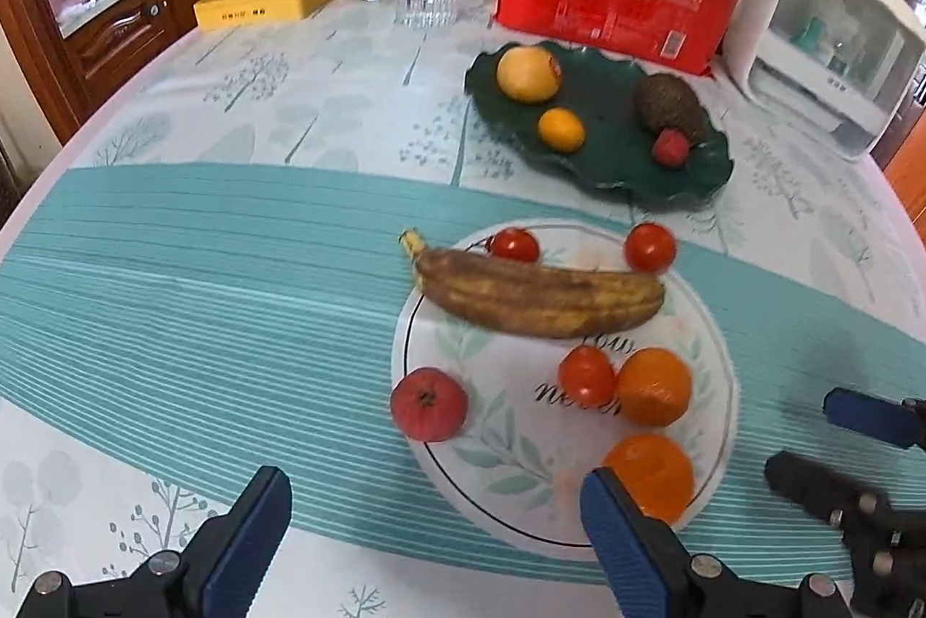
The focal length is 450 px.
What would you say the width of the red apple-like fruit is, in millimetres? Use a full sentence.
For the red apple-like fruit, the width is 34 millimeters.
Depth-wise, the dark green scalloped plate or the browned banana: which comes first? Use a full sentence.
The nearer to the camera, of the dark green scalloped plate and the browned banana, is the browned banana.
